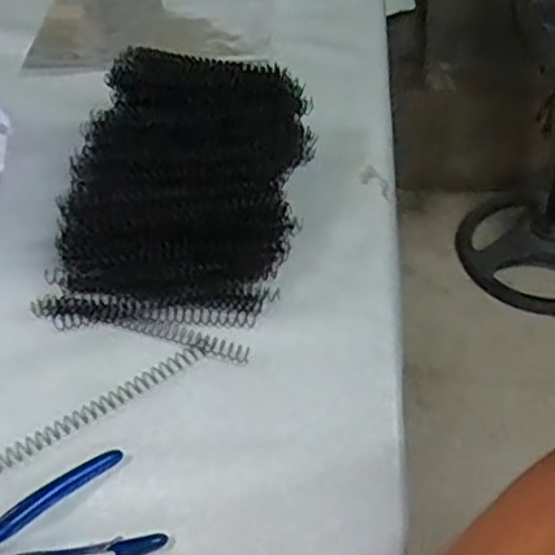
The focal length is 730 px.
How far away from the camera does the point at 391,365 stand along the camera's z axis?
49.2 cm

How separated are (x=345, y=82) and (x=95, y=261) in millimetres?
340

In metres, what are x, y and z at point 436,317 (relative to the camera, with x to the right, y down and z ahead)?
(0.366, 0.093, 1.642)

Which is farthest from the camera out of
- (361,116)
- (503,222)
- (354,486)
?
(503,222)

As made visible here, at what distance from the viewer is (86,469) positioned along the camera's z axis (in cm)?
45.5

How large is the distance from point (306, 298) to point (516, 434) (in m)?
1.055

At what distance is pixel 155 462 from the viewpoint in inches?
18.01

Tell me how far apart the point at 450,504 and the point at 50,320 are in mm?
1012

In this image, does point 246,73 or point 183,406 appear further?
point 246,73

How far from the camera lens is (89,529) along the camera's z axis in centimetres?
42.9

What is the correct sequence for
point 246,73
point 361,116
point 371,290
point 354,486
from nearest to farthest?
1. point 354,486
2. point 371,290
3. point 246,73
4. point 361,116

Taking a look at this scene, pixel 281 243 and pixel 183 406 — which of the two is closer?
pixel 183 406

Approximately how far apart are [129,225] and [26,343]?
0.111 metres

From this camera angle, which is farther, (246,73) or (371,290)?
(246,73)

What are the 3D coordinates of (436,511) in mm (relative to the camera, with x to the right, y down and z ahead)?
(299, 441, 1339)

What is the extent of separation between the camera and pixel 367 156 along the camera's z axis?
0.658 meters

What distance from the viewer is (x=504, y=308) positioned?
5.450 ft

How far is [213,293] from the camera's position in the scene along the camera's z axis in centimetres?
54.1

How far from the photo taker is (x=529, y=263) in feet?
5.622

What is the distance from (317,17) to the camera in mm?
869

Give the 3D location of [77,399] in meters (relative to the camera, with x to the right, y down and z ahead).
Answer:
(-0.130, 0.080, 0.491)

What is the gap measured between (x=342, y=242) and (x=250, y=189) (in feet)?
0.292

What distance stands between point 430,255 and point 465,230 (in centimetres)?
14.4
